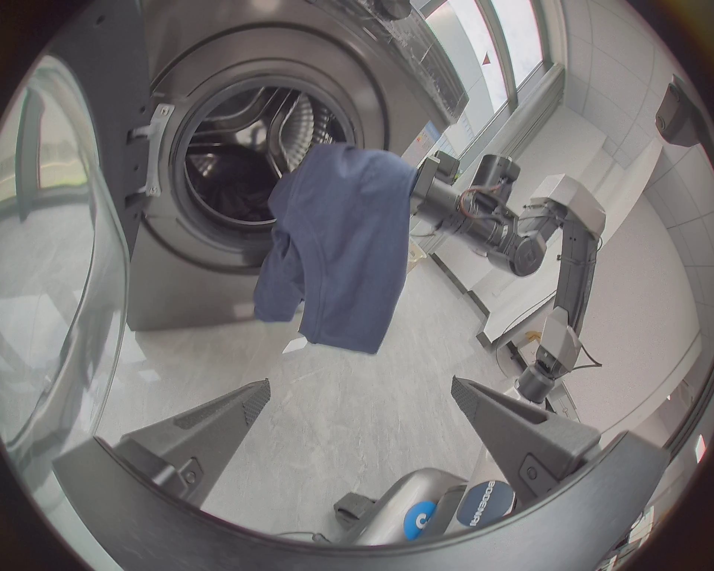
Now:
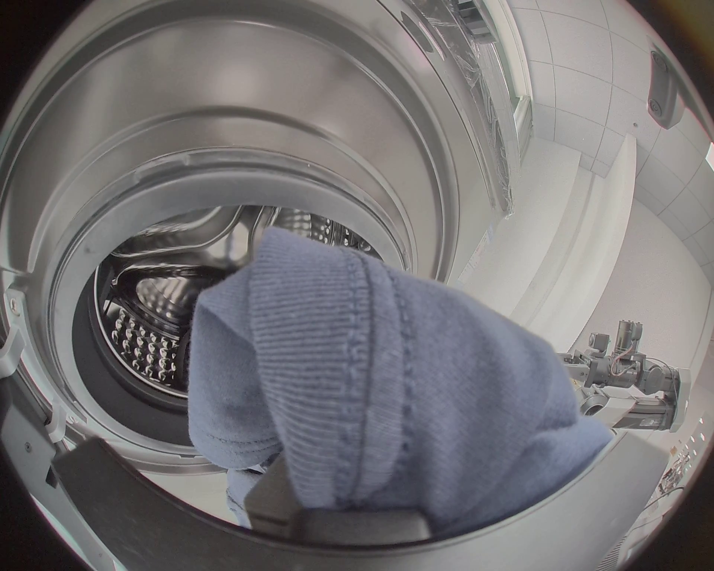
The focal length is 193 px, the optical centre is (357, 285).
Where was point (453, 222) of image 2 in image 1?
[383, 111]
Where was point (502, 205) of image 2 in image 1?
[441, 116]
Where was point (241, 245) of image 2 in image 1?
[262, 135]
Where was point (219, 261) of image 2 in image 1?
[247, 144]
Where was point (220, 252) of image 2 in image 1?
[248, 139]
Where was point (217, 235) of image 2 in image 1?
[246, 124]
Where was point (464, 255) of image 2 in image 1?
[401, 139]
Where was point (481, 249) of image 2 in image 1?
[423, 143]
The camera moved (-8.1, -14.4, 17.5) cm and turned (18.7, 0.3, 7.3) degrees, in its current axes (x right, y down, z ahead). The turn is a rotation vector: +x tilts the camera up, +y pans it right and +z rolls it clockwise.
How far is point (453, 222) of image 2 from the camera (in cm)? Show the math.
In image 1: (383, 111)
Lens distortion: too large to triangulate
Depth ≈ 17.0 cm
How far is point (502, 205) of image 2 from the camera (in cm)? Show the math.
In image 1: (441, 116)
Lens distortion: too large to triangulate
Depth ≈ 22.0 cm
